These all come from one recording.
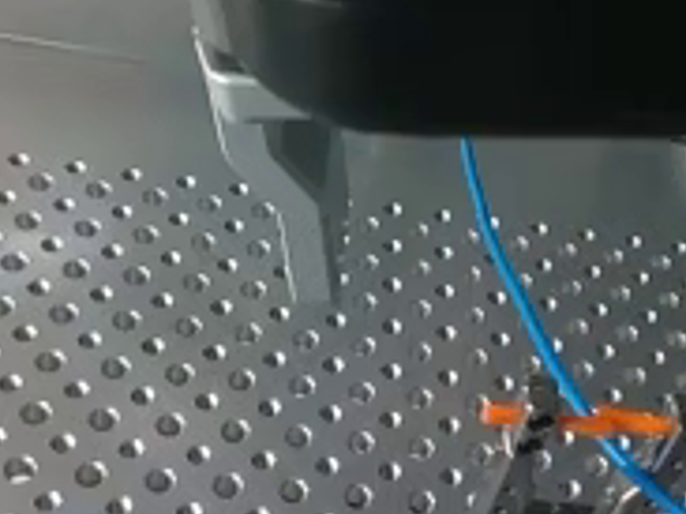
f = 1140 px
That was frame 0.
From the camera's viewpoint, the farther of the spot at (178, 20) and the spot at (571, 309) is the spot at (178, 20).
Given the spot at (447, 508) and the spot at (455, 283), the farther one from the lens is the spot at (455, 283).
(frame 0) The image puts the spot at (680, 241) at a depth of 45.9 centimeters.
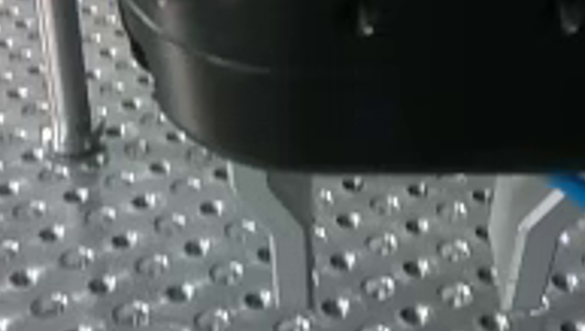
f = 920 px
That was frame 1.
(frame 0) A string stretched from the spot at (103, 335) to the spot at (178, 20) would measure 17.8 centimeters.
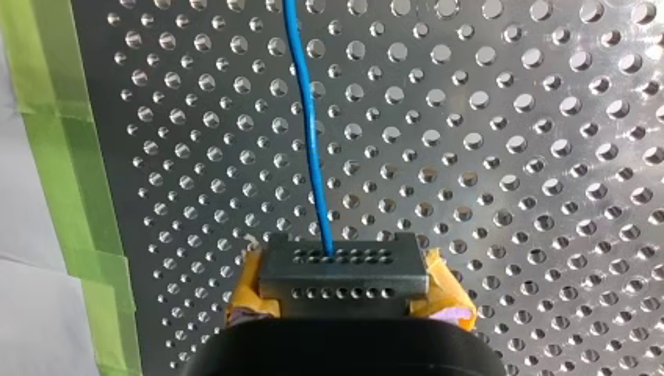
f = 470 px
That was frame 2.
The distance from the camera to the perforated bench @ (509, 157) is 23.2 centimeters.
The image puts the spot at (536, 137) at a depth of 22.5 centimeters.
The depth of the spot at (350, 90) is 23.8 centimeters.
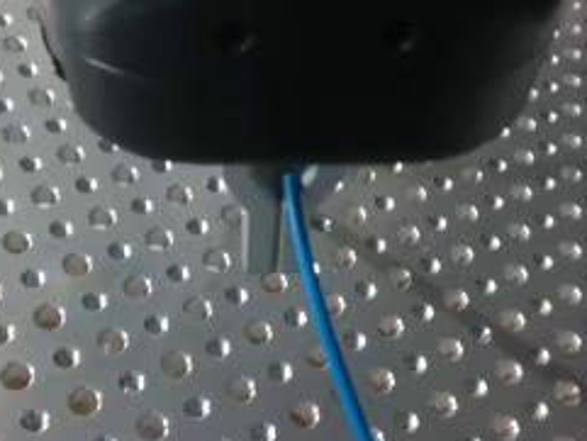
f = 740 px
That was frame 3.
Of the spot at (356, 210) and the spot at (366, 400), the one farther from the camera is the spot at (356, 210).
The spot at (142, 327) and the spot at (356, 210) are 9.2 centimeters apart.
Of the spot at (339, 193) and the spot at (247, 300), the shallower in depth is the spot at (247, 300).
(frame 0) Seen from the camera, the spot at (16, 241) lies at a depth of 41.0 centimeters.
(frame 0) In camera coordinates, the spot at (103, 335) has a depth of 38.7 centimeters.
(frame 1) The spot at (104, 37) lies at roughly 37.4 centimeters from the camera.
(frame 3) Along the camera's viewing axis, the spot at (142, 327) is 22.0 centimeters out.
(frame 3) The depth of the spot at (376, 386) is 23.1 centimeters.
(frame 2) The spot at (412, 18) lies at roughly 21.5 centimeters from the camera.
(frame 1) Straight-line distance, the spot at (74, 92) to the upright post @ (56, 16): 2.4 centimeters.
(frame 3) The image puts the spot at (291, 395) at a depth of 22.0 centimeters.
